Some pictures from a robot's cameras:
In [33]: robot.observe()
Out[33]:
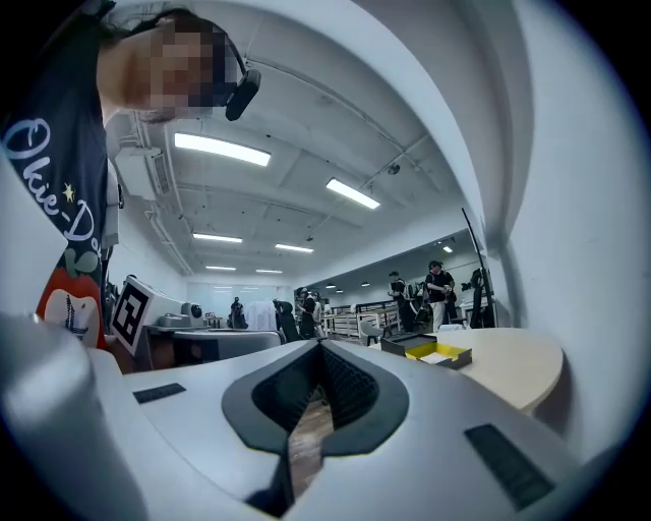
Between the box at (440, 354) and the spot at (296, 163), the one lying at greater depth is the spot at (296, 163).
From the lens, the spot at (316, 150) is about 2.0 m away.
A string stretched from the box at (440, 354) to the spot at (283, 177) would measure 3.2 m.
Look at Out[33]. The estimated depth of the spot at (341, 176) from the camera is 2.7 m.
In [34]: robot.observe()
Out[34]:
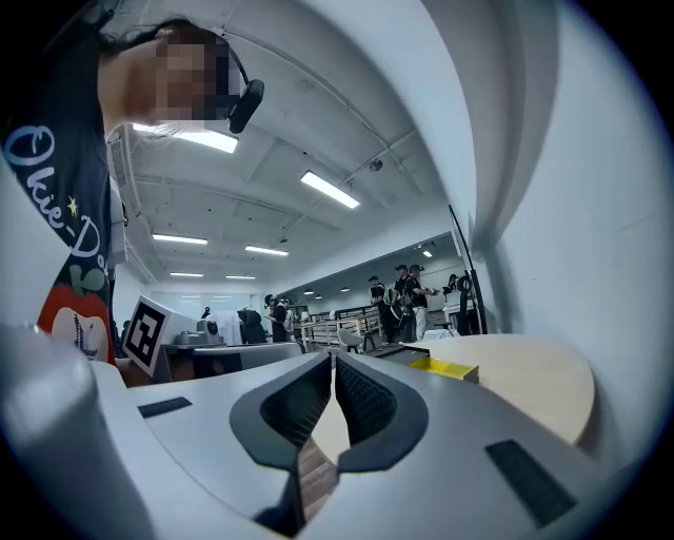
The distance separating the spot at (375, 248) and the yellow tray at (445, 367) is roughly 3.5 m.
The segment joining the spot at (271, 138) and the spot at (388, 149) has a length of 1.6 m.
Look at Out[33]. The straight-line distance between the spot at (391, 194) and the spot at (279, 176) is 2.3 m.
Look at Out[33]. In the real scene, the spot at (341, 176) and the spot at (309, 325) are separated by 2.8 m, point to point.
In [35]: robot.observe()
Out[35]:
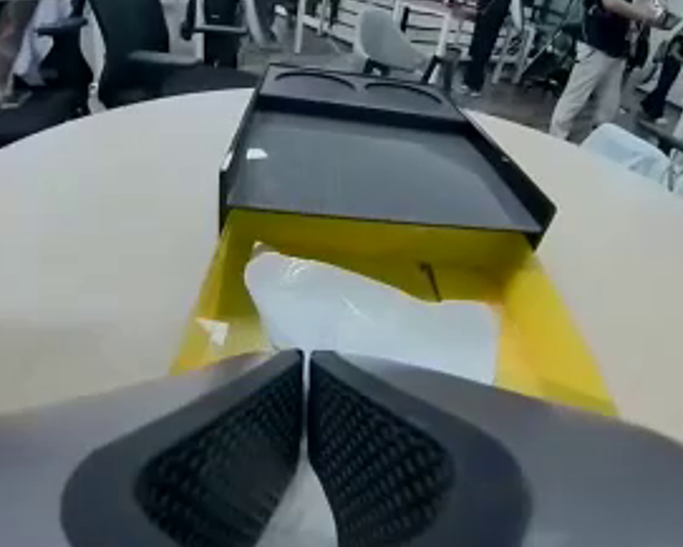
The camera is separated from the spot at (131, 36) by 1.1 m.
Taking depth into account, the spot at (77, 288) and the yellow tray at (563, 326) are 0.3 m apart.
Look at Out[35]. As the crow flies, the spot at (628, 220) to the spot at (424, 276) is 0.3 m.
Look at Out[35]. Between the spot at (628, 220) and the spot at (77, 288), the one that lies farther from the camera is the spot at (628, 220).
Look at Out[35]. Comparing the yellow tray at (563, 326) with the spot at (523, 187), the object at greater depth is the spot at (523, 187).
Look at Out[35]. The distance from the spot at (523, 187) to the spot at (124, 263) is 0.3 m.
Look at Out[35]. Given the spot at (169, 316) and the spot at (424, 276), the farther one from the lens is the spot at (424, 276).
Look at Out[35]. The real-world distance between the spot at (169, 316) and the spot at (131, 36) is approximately 1.4 m.
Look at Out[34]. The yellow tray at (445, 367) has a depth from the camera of 0.5 m.
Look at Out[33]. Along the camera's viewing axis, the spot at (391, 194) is 3.0 m out.
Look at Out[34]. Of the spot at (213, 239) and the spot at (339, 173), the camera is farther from the spot at (213, 239).
